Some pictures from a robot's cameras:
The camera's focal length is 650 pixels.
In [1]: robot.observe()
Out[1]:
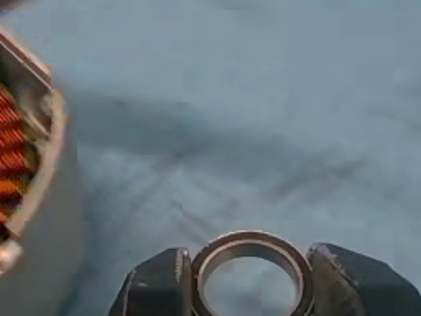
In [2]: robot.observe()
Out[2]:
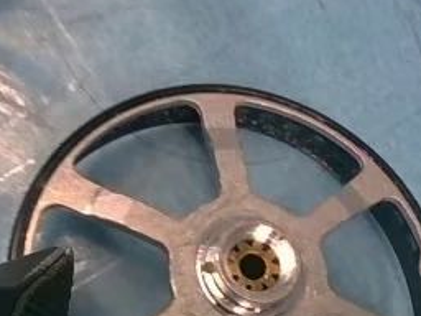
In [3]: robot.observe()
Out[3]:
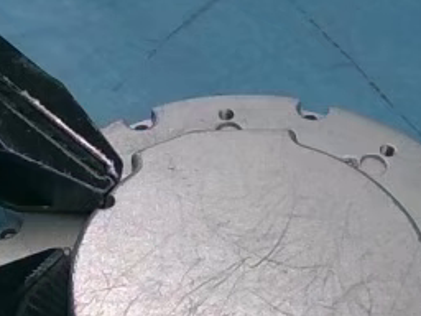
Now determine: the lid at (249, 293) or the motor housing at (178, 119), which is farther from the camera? motor housing
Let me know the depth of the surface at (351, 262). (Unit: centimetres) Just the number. 9.7
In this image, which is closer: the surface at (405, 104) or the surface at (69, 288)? surface at (69, 288)
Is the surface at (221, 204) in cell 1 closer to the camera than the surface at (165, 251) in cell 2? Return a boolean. false
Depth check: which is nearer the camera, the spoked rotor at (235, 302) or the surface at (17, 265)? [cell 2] surface at (17, 265)
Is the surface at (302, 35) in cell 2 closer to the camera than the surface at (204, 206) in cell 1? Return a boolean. false
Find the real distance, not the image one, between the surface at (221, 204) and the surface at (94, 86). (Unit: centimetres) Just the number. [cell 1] 5.4
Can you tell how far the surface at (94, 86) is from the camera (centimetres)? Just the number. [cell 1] 17.2
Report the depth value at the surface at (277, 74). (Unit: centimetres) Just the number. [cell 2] 16.1
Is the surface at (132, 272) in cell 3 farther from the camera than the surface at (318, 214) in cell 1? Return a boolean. false
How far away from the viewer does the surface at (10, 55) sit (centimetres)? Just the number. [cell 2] 14.6
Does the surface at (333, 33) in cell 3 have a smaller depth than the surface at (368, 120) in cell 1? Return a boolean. false
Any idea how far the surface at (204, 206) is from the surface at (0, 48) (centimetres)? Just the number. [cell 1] 5.4
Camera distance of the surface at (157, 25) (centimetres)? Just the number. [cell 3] 19.3
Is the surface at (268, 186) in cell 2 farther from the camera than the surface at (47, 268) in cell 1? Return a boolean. true
